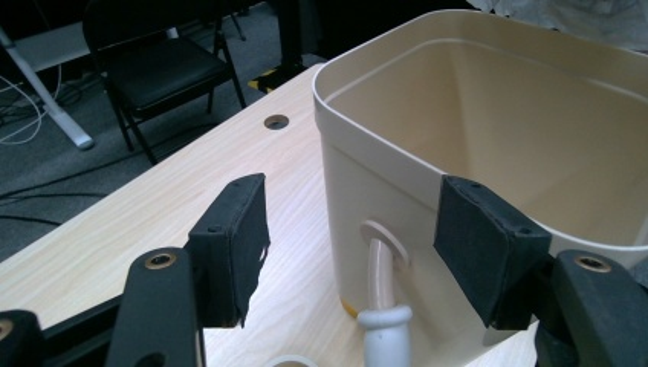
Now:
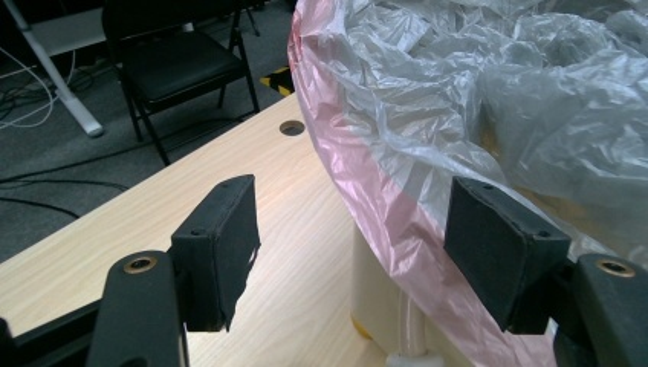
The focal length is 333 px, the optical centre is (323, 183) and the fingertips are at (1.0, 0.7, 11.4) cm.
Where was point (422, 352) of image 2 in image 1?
[392, 305]
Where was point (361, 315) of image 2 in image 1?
[348, 294]
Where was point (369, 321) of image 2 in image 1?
[352, 297]
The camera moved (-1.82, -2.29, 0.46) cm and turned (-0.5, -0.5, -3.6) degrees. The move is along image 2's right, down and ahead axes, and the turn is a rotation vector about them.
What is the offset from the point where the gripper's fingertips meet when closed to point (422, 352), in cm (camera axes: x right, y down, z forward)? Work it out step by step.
In image 1: (392, 305)
Lens distortion: small
Without the rotation = (392, 305) rotated by (0.5, 0.5, 3.6) degrees = (387, 306)
Parallax in y = 306 − 352 = -46 px
Pixels from centre = 306 − 183 = 123 px
Depth = (focal length × move down − pixels from centre × move ahead) ÷ parallax = (333 × (-2.29) − 123 × 0.46) ÷ (-46) = (-762.57 − 56.58) ÷ (-46) = -819.15 ÷ (-46) = 17.8 cm
Right of the camera = (x − centre x) × depth ÷ focal length = (422 − 323) × 17.8 ÷ 333 = 5.3 cm
Down from the camera = (y − centre y) × depth ÷ focal length = (352 − 183) × 17.8 ÷ 333 = 9.0 cm
Offset = (right, down, depth) − fingertips = (5.3, 9.0, 17.8) − (1.0, 0.7, 11.4) = (4.3, 8.3, 6.4) cm
If I closed now, would that point be between the fingertips? no
